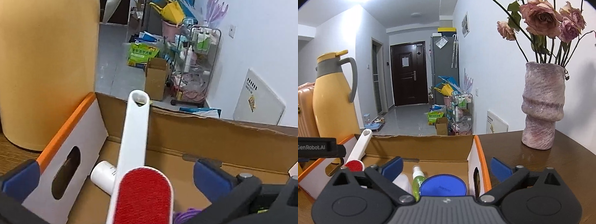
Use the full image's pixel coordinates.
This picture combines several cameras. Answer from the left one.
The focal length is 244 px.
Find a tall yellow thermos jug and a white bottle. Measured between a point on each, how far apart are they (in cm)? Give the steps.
Tall yellow thermos jug: at (44, 31), depth ≈ 24.5 cm
White bottle: at (103, 174), depth ≈ 25.4 cm
Gap across the image ≈ 16.5 cm
Depth gap = 25.4 - 24.5 = 0.9 cm
Straight-line distance = sqrt(gap across the image^2 + depth gap^2) = sqrt(16.5^2 + 0.9^2) = 16.5 cm
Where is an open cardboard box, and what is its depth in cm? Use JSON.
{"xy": [231, 141], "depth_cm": 29.9}
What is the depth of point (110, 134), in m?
0.34
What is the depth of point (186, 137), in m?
0.31
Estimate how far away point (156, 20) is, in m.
2.73
